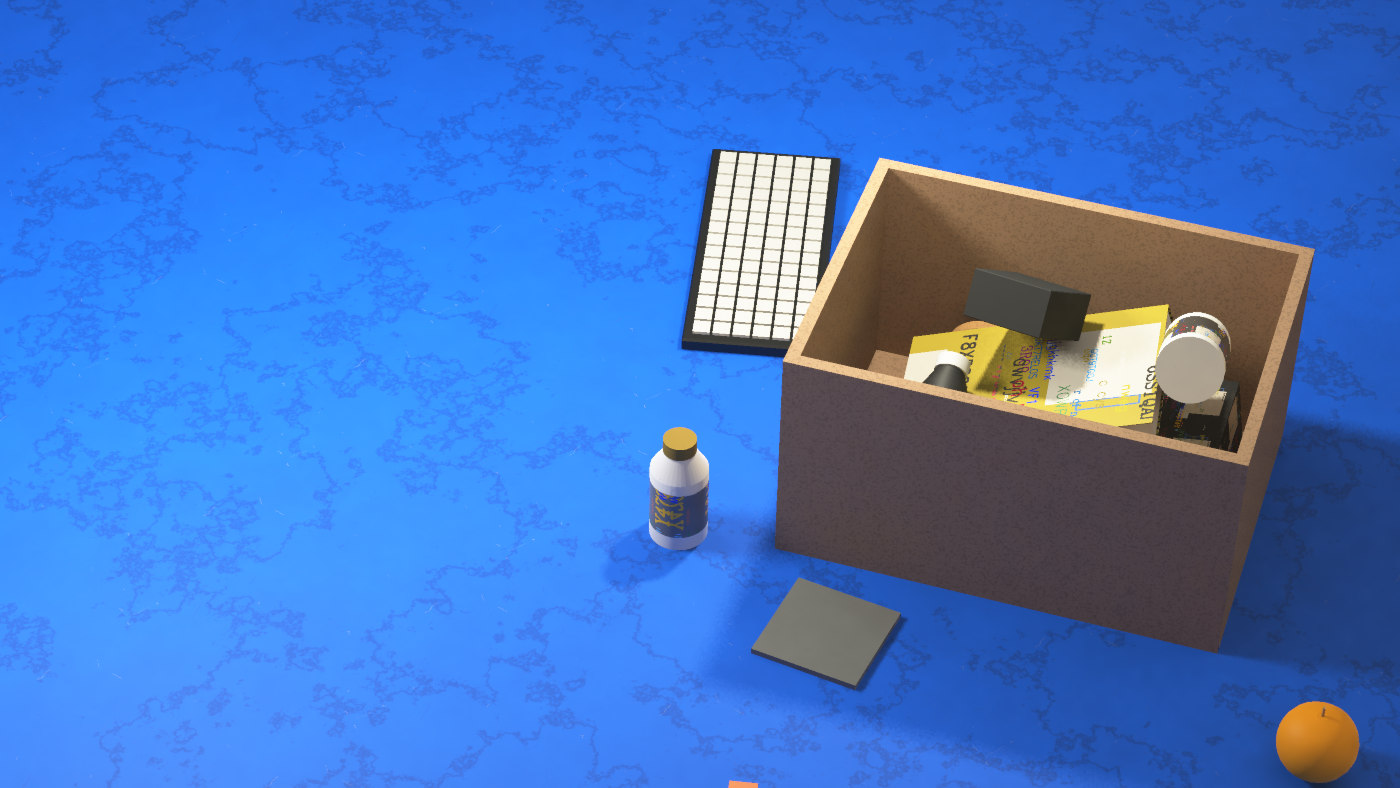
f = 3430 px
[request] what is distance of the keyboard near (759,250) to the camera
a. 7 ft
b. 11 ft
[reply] b
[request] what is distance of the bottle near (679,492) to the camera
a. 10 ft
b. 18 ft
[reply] a
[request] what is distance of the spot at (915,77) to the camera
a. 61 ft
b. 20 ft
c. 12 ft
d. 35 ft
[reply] c
